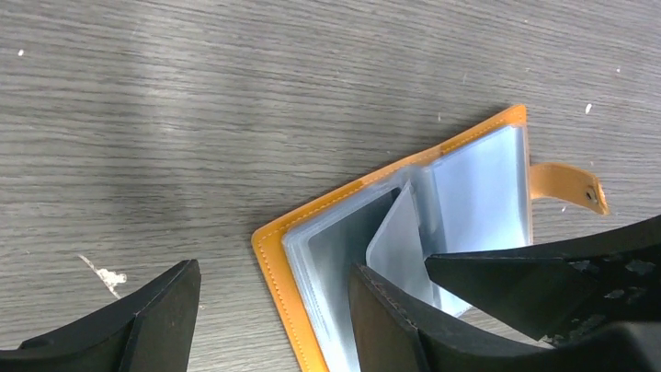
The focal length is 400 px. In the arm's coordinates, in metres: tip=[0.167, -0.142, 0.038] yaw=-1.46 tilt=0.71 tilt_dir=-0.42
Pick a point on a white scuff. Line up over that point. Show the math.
White scuff: at (112, 278)
Spot straight below the gripper: (246, 247)
Gap right in the image ≈ -0.055 m
Gap up in the image ≈ -0.006 m
Image right, in the arm's axes = (cos(yaw), sin(yaw)) = (cos(-1.46), sin(-1.46)) = (0.111, -0.994)
Image up, in the arm's axes = (-sin(yaw), cos(yaw)) = (0.994, 0.111)
Move = gap right × image right + gap up × image up = -0.055 × (0.111, -0.994) + (-0.006) × (0.994, 0.111) = (-0.012, 0.054) m
Target = tip + move = (0.167, -0.142) + (-0.012, 0.054) = (0.155, -0.088) m
Distance to move = √((-0.012)² + 0.054²) = 0.055 m
Lined up already (within 0.02 m)? 0.055 ≥ 0.02, so no
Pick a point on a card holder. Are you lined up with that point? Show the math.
Card holder: at (562, 181)
Spot straight below the gripper: (246, 247)
Gap right in the image ≈ 0.176 m
Gap up in the image ≈ 0.021 m
Image right, in the arm's axes = (cos(yaw), sin(yaw)) = (cos(-1.46), sin(-1.46)) = (0.111, -0.994)
Image up, in the arm's axes = (-sin(yaw), cos(yaw)) = (0.994, 0.111)
Move = gap right × image right + gap up × image up = 0.176 × (0.111, -0.994) + 0.021 × (0.994, 0.111) = (0.040, -0.173) m
Target = tip + move = (0.167, -0.142) + (0.040, -0.173) = (0.207, -0.315) m
Distance to move = √(0.040² + (-0.173)²) = 0.178 m
Lined up (within 0.02 m)? 0.178 ≥ 0.02, so no
